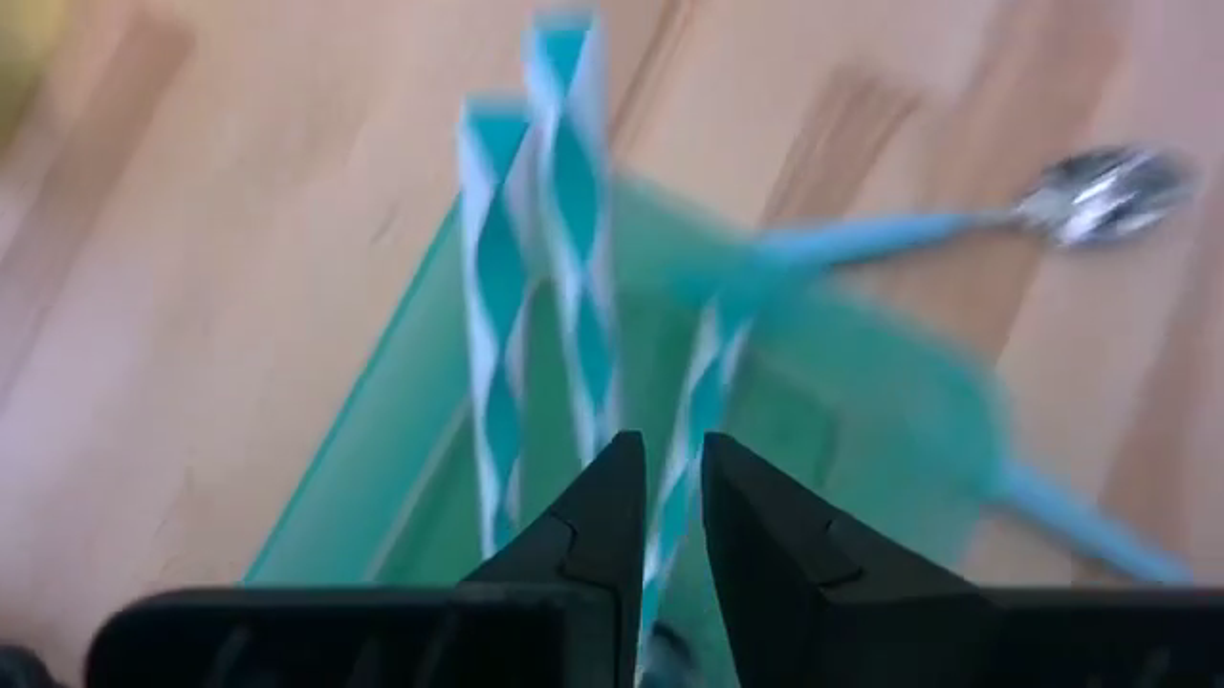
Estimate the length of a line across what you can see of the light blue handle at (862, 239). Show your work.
Physical span: about 6.6 cm
Opposite edges: (760, 250), (964, 230)
Span in the image = sqrt((964 - 760)^2 + (250 - 230)^2) = 205 px
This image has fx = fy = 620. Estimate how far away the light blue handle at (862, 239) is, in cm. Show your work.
Depth = focal length * physical span / span in the image = 620 * 6.6 / 205 = 20.0 cm
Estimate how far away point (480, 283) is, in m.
0.125
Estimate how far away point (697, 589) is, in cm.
18.4
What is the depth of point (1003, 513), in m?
0.187
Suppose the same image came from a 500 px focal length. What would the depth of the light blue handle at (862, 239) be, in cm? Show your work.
Depth = focal length * physical span / span in the image = 500 * 6.6 / 205 = 16.1 cm
